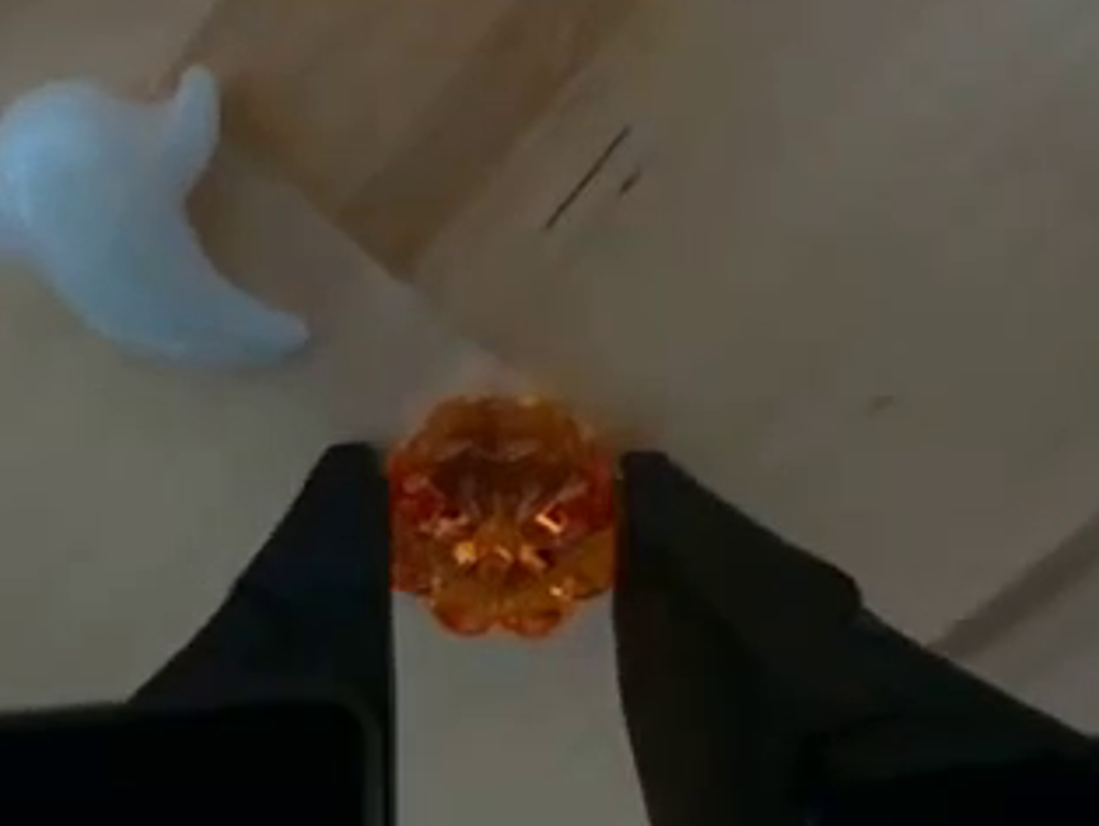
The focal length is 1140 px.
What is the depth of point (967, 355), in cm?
9.2
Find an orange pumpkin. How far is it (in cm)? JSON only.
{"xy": [502, 509], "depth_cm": 9.4}
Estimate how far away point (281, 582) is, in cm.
7.4
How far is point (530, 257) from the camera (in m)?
0.09
